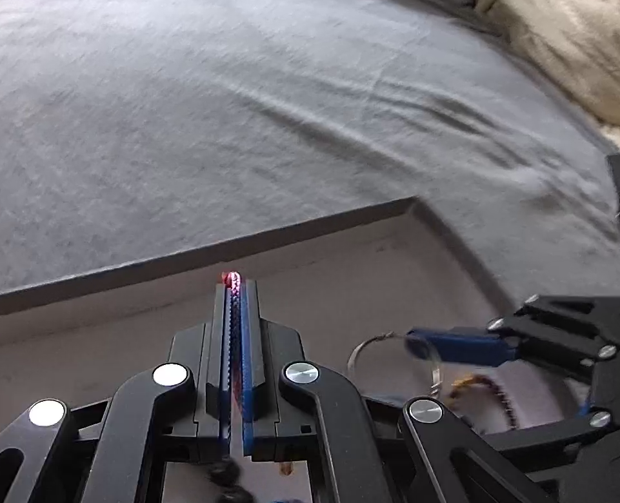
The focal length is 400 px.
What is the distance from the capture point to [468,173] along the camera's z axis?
353 millimetres

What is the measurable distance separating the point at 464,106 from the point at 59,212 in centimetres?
47.0

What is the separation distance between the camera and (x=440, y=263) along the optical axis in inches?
9.70

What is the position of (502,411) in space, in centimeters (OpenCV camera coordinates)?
(11.7, 9.6, 20.4)

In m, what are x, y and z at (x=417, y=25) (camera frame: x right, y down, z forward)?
(0.240, -0.448, 0.702)

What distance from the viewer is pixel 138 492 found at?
5.0 centimetres

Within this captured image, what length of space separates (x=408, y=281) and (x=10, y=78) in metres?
0.381

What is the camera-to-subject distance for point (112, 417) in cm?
6.4

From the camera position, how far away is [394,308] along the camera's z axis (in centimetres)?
23.1

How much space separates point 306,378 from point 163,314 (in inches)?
4.86

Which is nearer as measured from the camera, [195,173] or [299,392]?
[299,392]

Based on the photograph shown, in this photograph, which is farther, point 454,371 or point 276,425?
point 454,371

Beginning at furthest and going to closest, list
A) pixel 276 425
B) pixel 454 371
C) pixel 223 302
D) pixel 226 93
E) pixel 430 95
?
pixel 430 95
pixel 226 93
pixel 454 371
pixel 223 302
pixel 276 425

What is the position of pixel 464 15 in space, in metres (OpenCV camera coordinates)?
(0.446, -0.603, 0.877)

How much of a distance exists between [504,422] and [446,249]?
114 millimetres

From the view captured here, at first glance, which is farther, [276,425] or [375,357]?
[375,357]

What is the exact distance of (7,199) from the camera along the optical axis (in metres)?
0.193

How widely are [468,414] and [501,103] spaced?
0.527 metres

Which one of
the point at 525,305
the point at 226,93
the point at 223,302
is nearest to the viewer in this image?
the point at 223,302

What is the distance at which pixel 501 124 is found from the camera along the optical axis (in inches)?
19.11

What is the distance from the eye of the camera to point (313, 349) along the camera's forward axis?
19.9cm

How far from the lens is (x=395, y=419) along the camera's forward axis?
0.083 m

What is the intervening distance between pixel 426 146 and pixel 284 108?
0.463 feet
